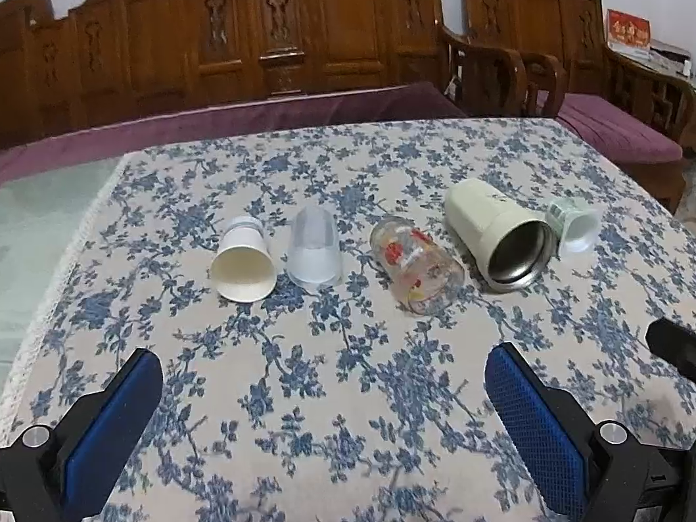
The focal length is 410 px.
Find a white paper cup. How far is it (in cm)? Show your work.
Position in the image: (243, 274)
Endpoints: (210, 269), (268, 253)
Span in pixels = sqrt((268 - 210)**2 + (269 - 253)**2) = 60 px
Real span ~ 6.4 cm
Depth = focal length * real span / span in pixels = 410 * 6.4 / 60 = 43.7 cm
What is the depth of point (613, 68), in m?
1.308
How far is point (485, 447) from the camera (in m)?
0.278
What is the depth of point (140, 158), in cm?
75.6
